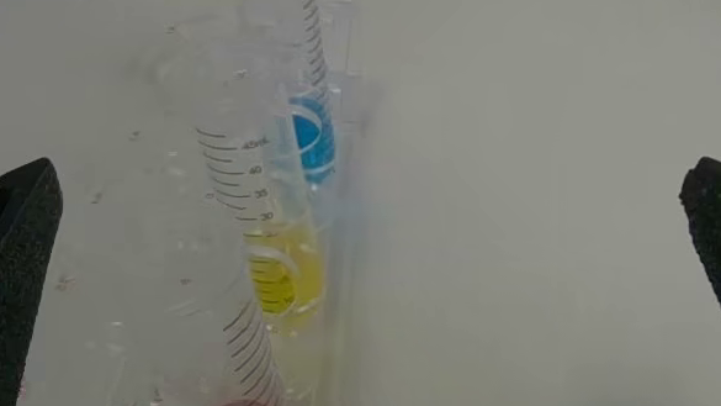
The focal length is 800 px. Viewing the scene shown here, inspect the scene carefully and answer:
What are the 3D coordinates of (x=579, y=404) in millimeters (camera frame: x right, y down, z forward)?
(77, 71, 286)

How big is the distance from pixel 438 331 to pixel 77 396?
0.451 feet

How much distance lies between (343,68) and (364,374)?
21.0cm

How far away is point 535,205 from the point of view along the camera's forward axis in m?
0.364

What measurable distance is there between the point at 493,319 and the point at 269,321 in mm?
89

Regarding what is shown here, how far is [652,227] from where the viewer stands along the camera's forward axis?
1.157ft

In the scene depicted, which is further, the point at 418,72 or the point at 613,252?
the point at 418,72

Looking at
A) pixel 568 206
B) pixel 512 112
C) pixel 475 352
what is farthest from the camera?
pixel 512 112

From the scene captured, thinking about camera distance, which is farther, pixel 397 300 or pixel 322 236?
pixel 322 236

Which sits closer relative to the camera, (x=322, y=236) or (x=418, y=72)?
(x=322, y=236)

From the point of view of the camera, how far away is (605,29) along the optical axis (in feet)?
1.580

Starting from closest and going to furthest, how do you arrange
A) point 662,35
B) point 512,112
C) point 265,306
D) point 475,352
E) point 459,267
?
point 265,306, point 475,352, point 459,267, point 512,112, point 662,35

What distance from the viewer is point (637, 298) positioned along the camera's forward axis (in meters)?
0.323

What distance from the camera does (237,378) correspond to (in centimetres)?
18.9

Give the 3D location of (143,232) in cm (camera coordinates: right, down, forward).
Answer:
(-9.7, 1.3, 35.1)

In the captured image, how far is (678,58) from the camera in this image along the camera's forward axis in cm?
45.7

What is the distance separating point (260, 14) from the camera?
28.4 centimetres

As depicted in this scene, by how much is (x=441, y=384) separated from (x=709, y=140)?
20.2 centimetres

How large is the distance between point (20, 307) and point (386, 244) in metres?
0.250

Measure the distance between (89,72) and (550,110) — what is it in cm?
25.7

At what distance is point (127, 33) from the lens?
48.1 centimetres

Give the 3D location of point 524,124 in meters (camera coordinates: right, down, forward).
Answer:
(0.083, -0.040, 0.411)

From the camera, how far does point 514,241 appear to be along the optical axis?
0.348 meters
